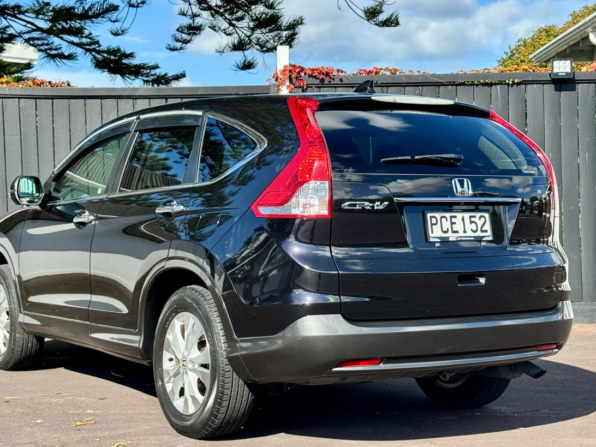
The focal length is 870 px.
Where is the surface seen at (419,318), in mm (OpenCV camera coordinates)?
(554, 432, 3983)

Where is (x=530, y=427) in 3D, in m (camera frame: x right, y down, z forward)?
(1.26, 1.11, 4.77)

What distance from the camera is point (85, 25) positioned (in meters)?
16.3

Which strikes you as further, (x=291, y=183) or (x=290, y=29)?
(x=290, y=29)

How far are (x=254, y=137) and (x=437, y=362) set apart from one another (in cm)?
139

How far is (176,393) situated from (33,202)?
2.17 meters

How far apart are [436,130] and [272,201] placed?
1.00m

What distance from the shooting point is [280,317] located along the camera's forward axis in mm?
3895

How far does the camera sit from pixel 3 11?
16112 millimetres

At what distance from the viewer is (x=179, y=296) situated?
441 cm

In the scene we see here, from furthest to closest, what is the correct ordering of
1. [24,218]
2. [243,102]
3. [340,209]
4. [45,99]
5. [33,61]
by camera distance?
[33,61], [45,99], [24,218], [243,102], [340,209]

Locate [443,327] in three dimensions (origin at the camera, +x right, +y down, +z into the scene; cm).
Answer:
(66, 47, 400)

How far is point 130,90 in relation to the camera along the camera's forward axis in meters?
9.00

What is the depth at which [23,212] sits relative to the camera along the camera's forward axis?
20.6 ft

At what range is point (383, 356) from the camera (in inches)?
153

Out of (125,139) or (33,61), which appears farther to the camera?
(33,61)

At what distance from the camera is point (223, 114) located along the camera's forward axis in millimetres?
4622

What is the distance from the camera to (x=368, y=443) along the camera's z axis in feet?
14.4

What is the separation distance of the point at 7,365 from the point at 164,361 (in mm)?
2326

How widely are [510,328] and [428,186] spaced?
0.78m

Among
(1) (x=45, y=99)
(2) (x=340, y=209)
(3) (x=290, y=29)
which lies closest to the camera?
(2) (x=340, y=209)

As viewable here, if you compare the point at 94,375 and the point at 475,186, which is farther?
the point at 94,375

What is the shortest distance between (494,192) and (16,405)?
311 cm
